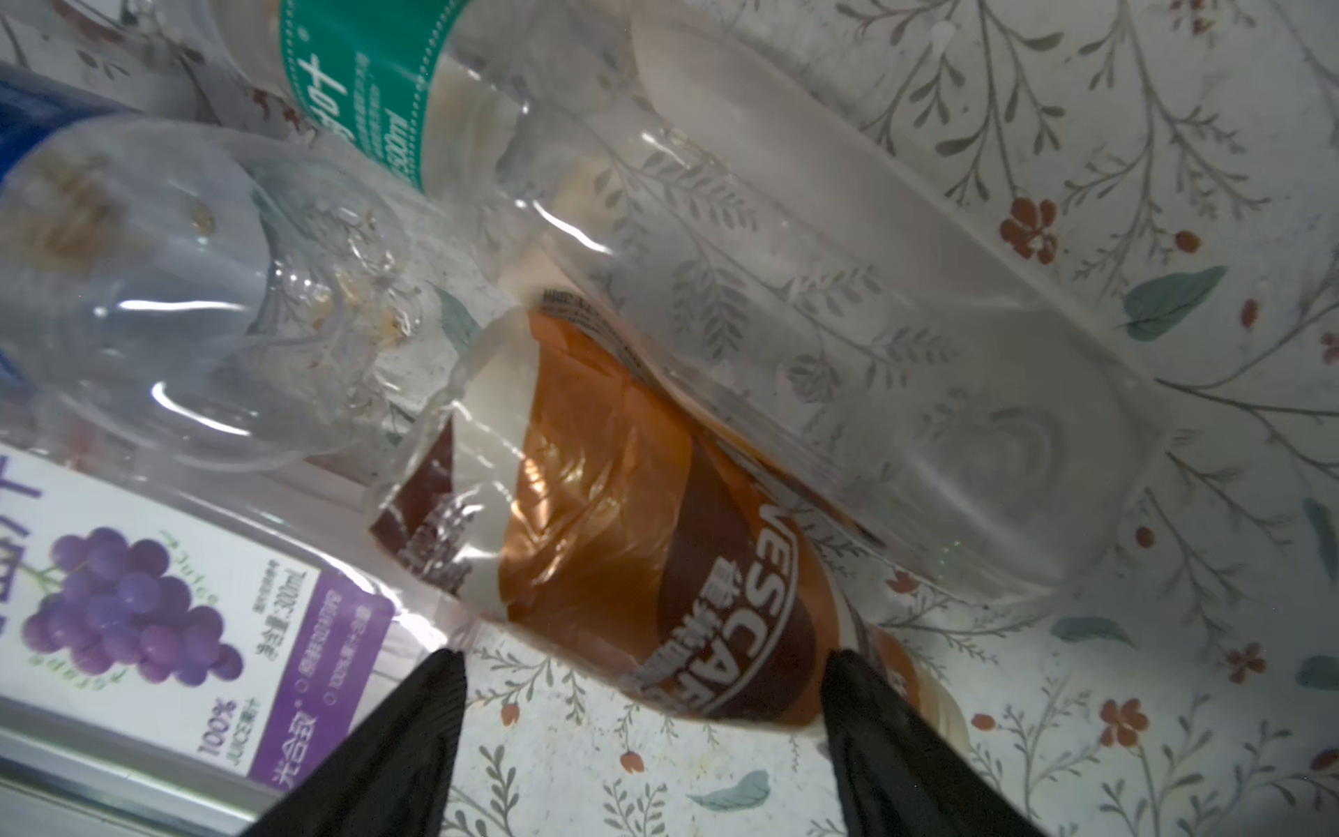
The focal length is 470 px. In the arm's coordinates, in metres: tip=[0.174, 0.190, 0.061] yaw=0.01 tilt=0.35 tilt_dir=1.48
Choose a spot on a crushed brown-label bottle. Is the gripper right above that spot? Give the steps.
Crushed brown-label bottle: pixel (616, 543)
Spot straight below the gripper: (640, 676)
Offset right in the image ~ -0.005 m
Offset up in the image ~ 0.030 m
Image right, in the arm's axes = (cos(yaw), sin(yaw)) = (cos(0.01), sin(0.01)) = (1.000, 0.010)
Image up, in the arm's axes = (-sin(yaw), cos(yaw)) = (-0.010, 1.000)
Move = offset right * image right + offset up * image up = -0.005 * (1.000, 0.010) + 0.030 * (-0.010, 1.000) = (-0.005, 0.030) m
Target = tip + move = (0.174, 0.190) + (-0.005, 0.030) = (0.169, 0.220) m
Distance to move = sqrt((-0.005)**2 + 0.030**2) = 0.030 m
Lined up (within 0.02 m)? 0.030 >= 0.02, so no
